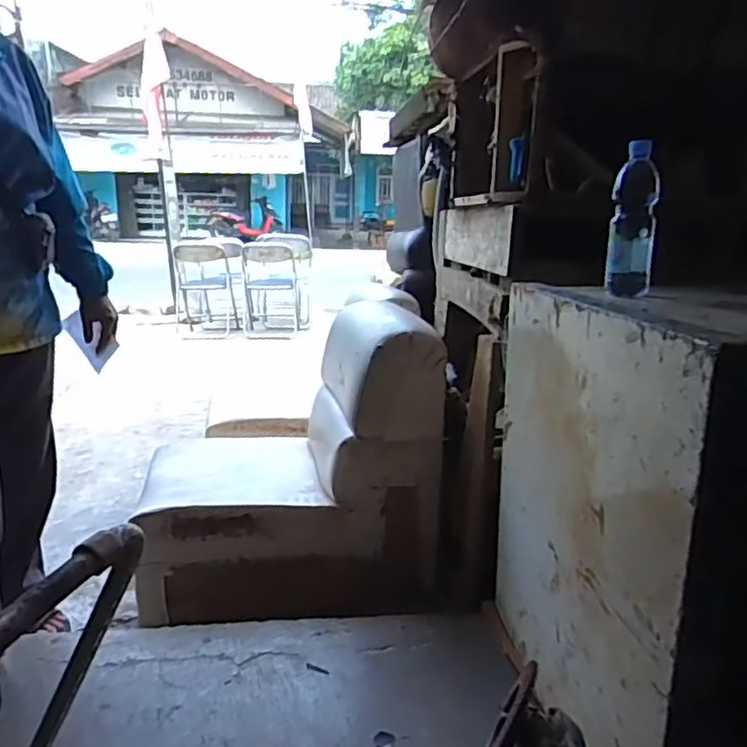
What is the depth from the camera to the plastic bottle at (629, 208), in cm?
101.3
